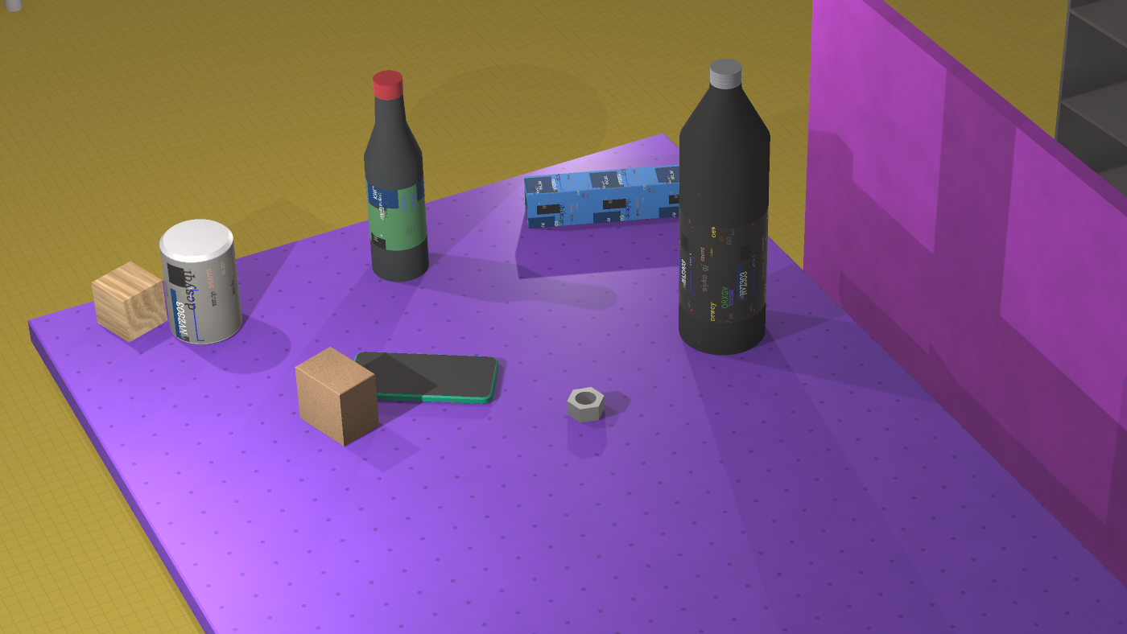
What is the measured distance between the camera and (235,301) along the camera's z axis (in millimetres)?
2802

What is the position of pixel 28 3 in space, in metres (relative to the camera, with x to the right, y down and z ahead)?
(-0.895, -0.525, 4.620)

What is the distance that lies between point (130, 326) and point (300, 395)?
230 mm

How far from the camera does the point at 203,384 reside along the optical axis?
2756mm

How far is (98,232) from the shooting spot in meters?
4.065

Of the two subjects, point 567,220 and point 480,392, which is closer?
point 480,392

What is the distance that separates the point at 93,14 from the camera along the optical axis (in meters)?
4.586

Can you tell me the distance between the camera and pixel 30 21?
4.572m

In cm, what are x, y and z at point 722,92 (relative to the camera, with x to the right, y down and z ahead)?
(15.1, -21.3, 262.8)

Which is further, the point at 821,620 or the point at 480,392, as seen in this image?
the point at 480,392

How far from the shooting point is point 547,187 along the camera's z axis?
295.1 centimetres

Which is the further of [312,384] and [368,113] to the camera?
[368,113]

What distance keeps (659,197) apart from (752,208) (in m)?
0.291

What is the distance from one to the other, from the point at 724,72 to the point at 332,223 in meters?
1.536

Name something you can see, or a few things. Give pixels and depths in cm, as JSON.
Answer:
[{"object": "phone", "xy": [431, 376], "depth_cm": 274.5}, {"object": "block", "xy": [130, 301], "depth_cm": 279.3}]

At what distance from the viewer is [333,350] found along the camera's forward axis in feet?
8.826

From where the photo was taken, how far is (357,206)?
4.105m

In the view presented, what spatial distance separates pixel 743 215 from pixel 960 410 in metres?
0.532
